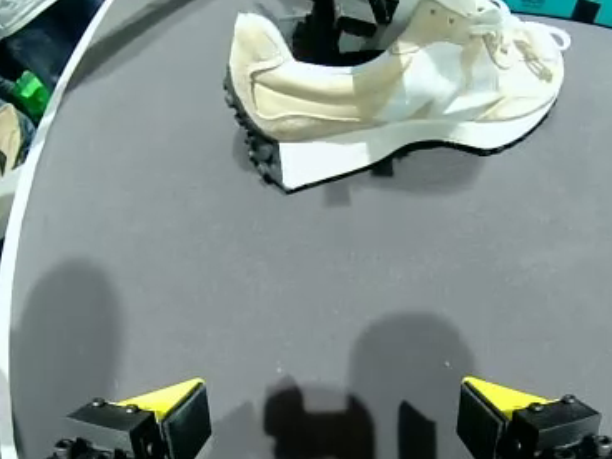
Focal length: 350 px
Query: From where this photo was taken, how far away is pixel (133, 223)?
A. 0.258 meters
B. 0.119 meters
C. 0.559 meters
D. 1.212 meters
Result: A
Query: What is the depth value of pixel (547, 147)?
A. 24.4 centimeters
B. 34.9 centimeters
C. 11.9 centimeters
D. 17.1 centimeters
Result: A
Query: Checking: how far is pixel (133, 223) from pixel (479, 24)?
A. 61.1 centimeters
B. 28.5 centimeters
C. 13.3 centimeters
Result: B
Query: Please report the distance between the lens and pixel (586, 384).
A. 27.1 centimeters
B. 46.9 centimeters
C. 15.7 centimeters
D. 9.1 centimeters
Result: C
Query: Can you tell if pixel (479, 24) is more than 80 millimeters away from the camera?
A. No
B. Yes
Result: B
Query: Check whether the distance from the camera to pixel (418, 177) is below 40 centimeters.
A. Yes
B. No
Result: A
